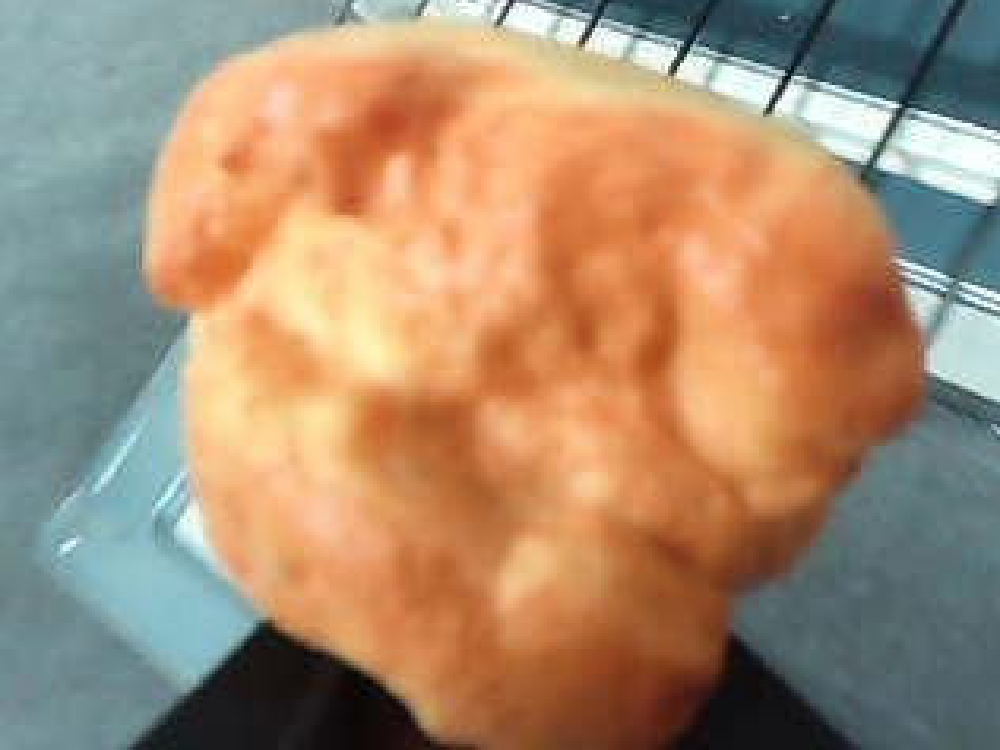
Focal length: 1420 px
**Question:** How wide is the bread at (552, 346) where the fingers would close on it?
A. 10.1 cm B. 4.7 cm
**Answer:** B.

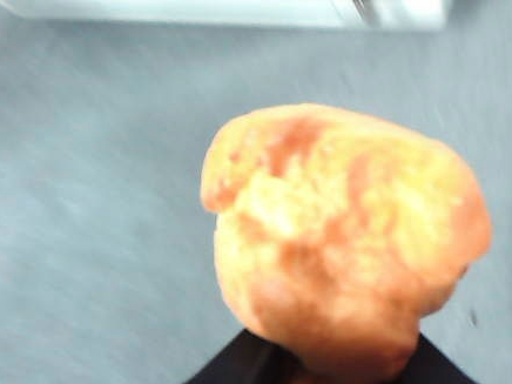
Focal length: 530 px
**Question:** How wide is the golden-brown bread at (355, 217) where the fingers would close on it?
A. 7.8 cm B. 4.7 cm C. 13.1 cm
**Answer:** B.

